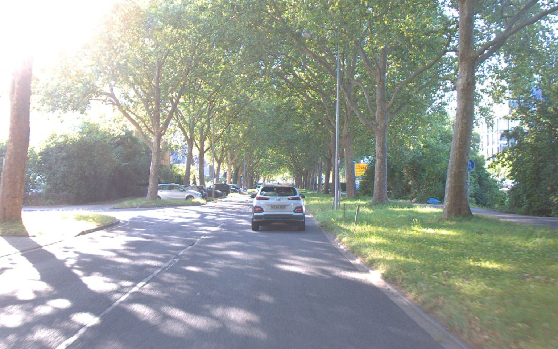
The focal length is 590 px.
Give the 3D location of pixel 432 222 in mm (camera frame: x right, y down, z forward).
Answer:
(4947, 1493, 18992)

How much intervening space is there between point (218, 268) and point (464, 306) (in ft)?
16.1

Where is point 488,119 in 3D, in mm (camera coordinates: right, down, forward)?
(13745, -3453, 38508)

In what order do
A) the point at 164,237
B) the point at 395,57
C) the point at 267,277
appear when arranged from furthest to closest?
the point at 395,57, the point at 164,237, the point at 267,277

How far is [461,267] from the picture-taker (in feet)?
31.4

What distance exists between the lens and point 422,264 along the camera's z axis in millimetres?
9728

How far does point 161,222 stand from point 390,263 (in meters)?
14.2

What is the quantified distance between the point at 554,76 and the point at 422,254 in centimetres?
1462

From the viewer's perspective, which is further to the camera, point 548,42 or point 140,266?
point 548,42

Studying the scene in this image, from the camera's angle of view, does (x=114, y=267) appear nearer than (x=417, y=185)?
Yes

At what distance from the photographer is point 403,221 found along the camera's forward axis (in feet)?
62.6

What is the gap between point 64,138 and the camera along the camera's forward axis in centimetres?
4241

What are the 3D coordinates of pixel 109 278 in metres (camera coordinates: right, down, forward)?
(-2.75, 1.60, 9.43)

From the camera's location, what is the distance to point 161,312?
6.85 m

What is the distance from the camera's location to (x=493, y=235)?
1405 cm

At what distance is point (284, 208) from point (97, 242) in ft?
20.0

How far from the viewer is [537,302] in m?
6.54

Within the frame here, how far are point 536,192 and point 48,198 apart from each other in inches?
1189

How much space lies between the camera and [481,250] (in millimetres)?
11424

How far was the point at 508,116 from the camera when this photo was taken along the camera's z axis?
92.0ft

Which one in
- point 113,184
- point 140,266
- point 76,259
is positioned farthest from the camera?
point 113,184

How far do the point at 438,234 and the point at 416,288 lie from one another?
7393 millimetres

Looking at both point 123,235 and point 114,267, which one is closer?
point 114,267
